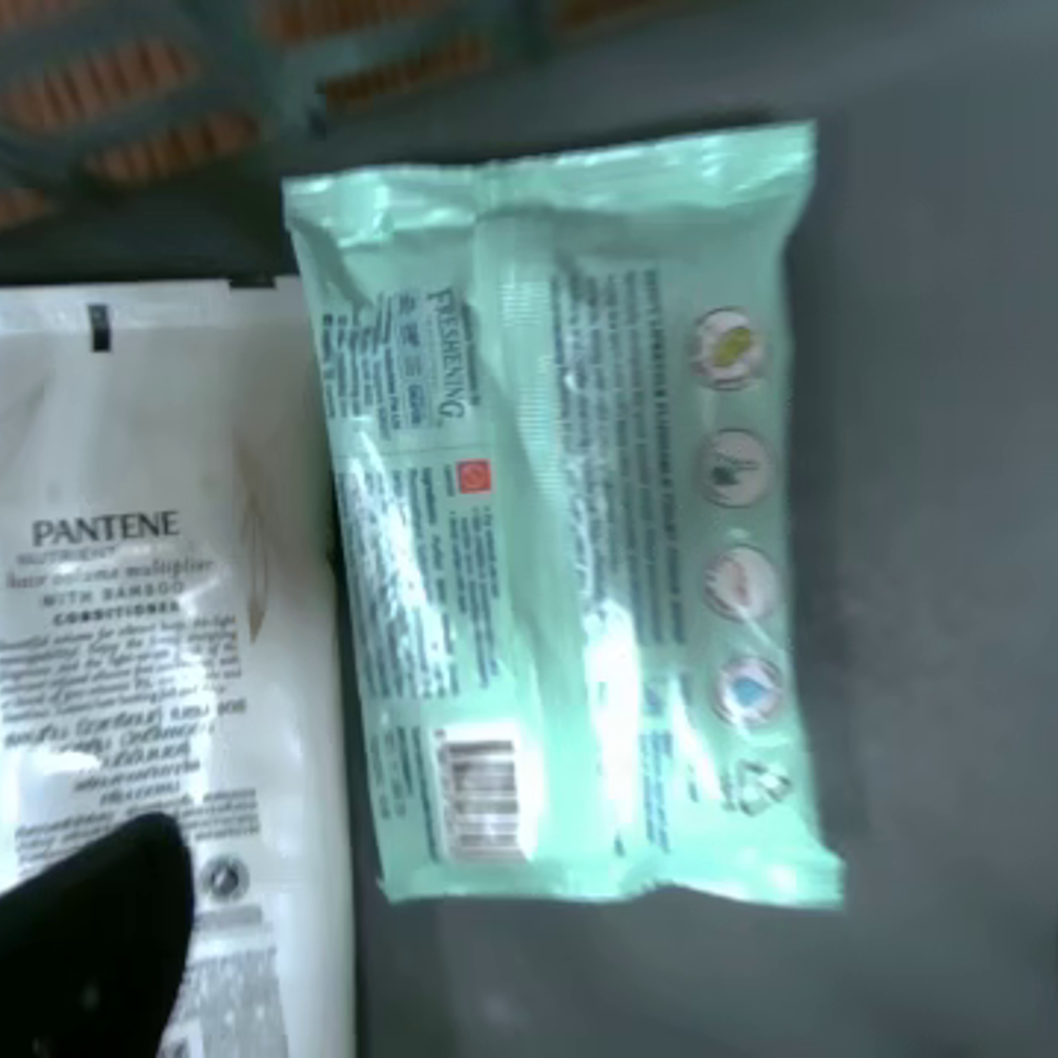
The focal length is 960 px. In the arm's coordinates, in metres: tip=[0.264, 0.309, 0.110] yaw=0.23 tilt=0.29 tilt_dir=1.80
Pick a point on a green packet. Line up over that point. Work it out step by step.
Green packet: at (553, 327)
Spot straight below the gripper: (607, 666)
Offset right in the image: about -0.009 m
Offset up in the image: about 0.057 m
Image right, in the arm's axes = (cos(yaw), sin(yaw)) = (cos(0.23), sin(0.23)) = (0.974, 0.228)
Image up, in the arm's axes = (-sin(yaw), cos(yaw)) = (-0.228, 0.974)
Move = offset right * image right + offset up * image up = -0.009 * (0.974, 0.228) + 0.057 * (-0.228, 0.974) = (-0.022, 0.053) m
New position = tip + move = (0.264, 0.309) + (-0.022, 0.053) = (0.242, 0.362) m
Distance to move = sqrt((-0.022)^2 + 0.053^2) = 0.057 m
Lined up already (within 0.02 m)? 0.057 >= 0.02, so no
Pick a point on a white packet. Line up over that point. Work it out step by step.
White packet: at (95, 409)
Spot straight below the gripper: (607, 666)
Offset right in the image: about -0.085 m
Offset up in the image: about 0.042 m
Image right, in the arm's axes = (cos(yaw), sin(yaw)) = (cos(0.23), sin(0.23)) = (0.974, 0.228)
Image up, in the arm's axes = (-sin(yaw), cos(yaw)) = (-0.228, 0.974)
Move = offset right * image right + offset up * image up = -0.085 * (0.974, 0.228) + 0.042 * (-0.228, 0.974) = (-0.092, 0.022) m
New position = tip + move = (0.264, 0.309) + (-0.092, 0.022) = (0.172, 0.331) m
Distance to move = sqrt((-0.092)^2 + 0.022^2) = 0.095 m
Lined up already (within 0.02 m)? 0.095 >= 0.02, so no
